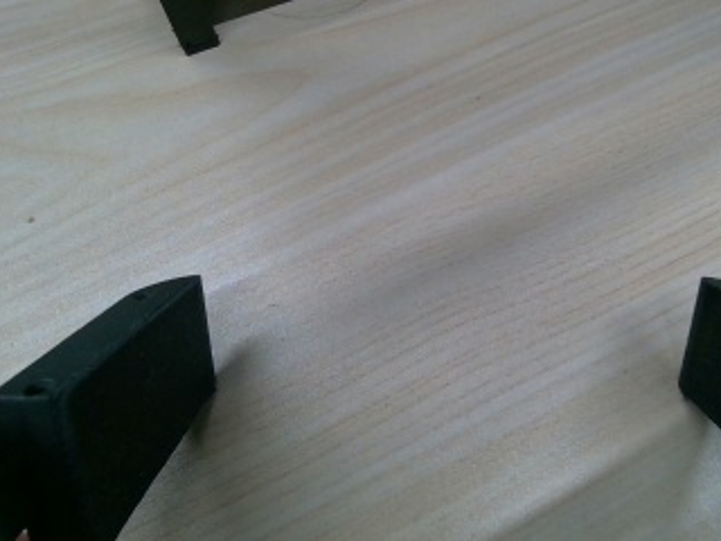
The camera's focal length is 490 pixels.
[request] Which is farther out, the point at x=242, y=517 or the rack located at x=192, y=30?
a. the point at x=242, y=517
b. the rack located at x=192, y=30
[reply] b.
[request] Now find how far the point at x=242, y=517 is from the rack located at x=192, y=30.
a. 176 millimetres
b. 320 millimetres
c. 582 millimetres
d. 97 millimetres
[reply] a.
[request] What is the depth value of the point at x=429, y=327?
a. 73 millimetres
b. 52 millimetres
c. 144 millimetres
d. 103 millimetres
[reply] c.
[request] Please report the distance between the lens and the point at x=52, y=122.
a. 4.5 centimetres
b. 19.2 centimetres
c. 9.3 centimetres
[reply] b.
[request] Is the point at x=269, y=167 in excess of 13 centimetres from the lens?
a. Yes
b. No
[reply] a.
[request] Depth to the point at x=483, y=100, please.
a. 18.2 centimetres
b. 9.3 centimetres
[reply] a.
